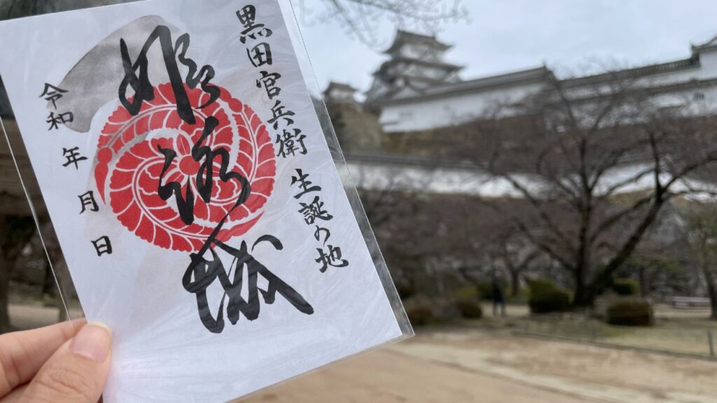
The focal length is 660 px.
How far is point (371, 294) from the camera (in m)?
0.24
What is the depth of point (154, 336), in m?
0.23
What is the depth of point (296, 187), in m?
0.24
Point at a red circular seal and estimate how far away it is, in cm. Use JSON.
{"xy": [148, 163], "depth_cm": 23.6}
